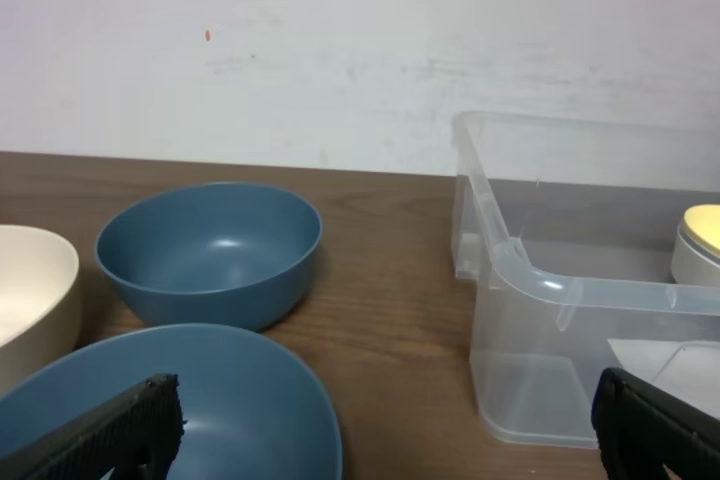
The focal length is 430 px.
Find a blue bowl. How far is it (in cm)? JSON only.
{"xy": [206, 251], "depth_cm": 40.4}
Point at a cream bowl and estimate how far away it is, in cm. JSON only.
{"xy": [12, 262], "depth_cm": 32.2}
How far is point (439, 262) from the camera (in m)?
0.435
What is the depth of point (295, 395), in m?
0.230
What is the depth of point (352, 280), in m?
0.401
